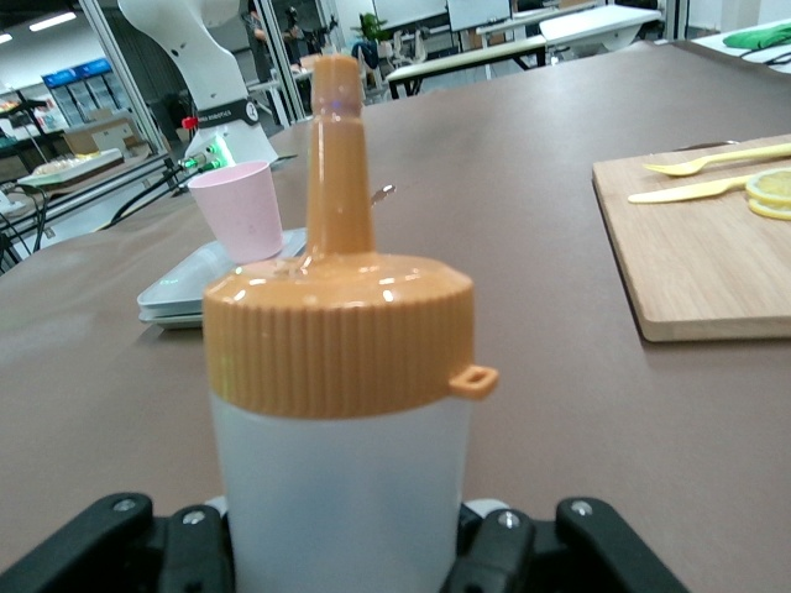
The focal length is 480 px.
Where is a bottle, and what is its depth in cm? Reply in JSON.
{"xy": [344, 377], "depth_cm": 7.5}
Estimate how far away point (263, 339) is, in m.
0.07
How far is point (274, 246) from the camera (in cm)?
46.6
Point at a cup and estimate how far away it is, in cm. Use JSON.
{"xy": [235, 197], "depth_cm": 41.9}
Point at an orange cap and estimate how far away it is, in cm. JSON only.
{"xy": [347, 330], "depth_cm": 7.4}
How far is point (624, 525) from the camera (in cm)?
9.9
